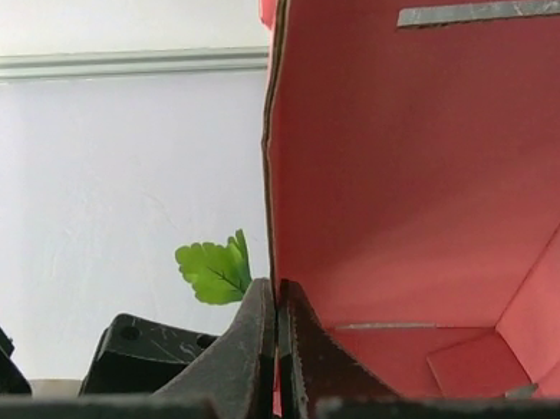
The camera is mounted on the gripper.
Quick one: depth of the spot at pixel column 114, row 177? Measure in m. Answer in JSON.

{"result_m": 0.865}

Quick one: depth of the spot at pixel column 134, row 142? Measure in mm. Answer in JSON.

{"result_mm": 876}

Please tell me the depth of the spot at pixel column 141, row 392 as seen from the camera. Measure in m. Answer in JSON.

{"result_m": 0.236}

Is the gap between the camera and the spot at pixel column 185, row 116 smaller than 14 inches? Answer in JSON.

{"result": false}

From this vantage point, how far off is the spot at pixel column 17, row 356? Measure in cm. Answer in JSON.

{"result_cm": 81.2}

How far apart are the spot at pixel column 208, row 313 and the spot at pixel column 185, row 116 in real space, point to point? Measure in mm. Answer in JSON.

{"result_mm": 308}

